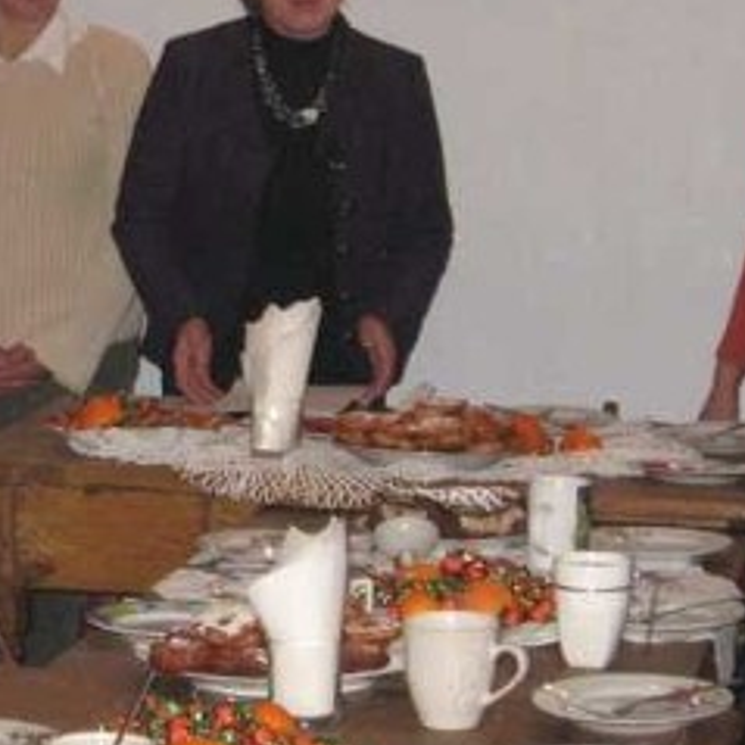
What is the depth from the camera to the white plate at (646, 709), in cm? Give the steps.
Edges: (531, 701), (735, 701)
Real span parallel to the image plane: about 20.2 cm
Span in the image = 735 - 531 = 204 px
Focal length: about 2920 px
Depth = focal length * real span / span in the image = 2920 * 20.2 / 204 = 289.1 cm
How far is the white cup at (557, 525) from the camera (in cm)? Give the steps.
Edges: (549, 472), (549, 578)
Real span parallel to the image plane: about 12.5 cm
Span in the image = 578 - 472 = 106 px
Depth = focal length * real span / span in the image = 2920 * 12.5 / 106 = 344.3 cm
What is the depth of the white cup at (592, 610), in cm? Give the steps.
Edges: (592, 549), (592, 671)
Real span parallel to the image plane: about 12.8 cm
Span in the image = 671 - 549 = 122 px
Depth = focal length * real span / span in the image = 2920 * 12.8 / 122 = 306.4 cm
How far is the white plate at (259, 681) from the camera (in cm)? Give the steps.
Edges: (195, 688), (403, 667)
Real span parallel to the image plane: about 21.1 cm
Span in the image = sqrt((403 - 195)^2 + (688 - 667)^2) = 209 px
Depth = focal length * real span / span in the image = 2920 * 21.1 / 209 = 294.8 cm
